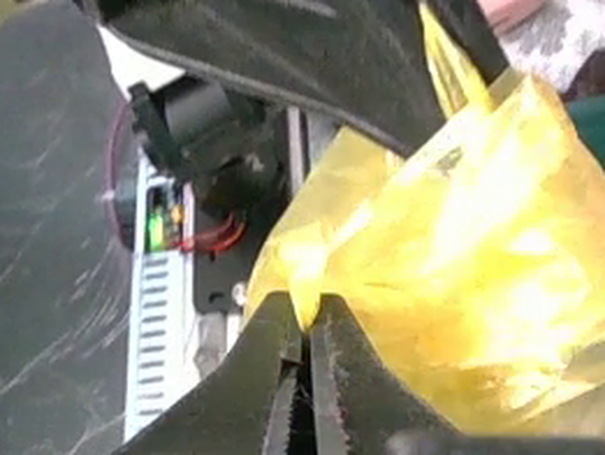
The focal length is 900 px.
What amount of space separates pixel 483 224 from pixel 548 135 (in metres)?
0.016

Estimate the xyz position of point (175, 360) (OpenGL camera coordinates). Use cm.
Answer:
(-8.7, -9.0, -61.6)

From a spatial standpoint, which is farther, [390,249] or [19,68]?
[19,68]

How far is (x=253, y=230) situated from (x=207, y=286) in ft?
0.165

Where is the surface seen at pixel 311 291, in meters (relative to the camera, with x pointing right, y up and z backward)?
(0.001, -0.009, -0.134)

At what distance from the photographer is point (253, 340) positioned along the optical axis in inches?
4.65

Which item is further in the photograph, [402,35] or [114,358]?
[114,358]

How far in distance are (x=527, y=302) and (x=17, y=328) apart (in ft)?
1.897

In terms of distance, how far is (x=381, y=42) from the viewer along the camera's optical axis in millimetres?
142

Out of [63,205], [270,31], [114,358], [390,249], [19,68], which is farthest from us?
[19,68]

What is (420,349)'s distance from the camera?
13.6cm

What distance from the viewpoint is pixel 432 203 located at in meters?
0.134

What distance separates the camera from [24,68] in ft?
2.575

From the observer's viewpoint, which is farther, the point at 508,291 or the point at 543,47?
the point at 543,47

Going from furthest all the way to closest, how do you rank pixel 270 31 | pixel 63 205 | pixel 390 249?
pixel 63 205
pixel 270 31
pixel 390 249

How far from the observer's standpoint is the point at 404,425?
0.292 ft

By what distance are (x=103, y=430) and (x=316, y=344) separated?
0.519m

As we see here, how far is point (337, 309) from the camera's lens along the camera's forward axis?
0.429 ft

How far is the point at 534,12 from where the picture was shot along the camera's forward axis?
0.678 m

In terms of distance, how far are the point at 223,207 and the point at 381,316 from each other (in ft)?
1.620

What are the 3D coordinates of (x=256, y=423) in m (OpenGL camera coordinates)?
(-0.005, -0.019, -0.090)

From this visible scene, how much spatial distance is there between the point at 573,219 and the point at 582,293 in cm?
1.2

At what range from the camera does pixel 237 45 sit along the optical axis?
16.0cm
